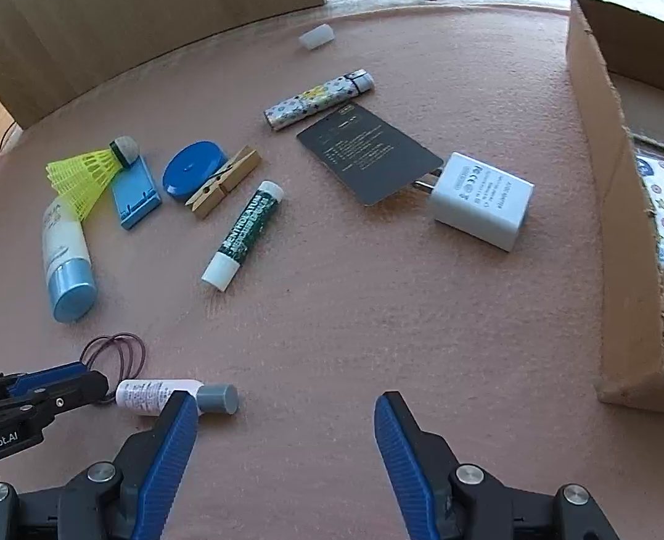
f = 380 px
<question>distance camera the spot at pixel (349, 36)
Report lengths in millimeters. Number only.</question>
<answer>296</answer>
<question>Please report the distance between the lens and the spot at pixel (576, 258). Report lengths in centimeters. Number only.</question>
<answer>17.0</answer>
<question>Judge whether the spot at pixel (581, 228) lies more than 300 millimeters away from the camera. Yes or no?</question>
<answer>no</answer>
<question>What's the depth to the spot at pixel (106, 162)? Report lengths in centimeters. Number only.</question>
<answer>26.7</answer>
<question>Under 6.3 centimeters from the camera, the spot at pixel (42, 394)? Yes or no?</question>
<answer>no</answer>
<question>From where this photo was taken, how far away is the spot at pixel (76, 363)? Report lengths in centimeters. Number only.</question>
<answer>20.5</answer>
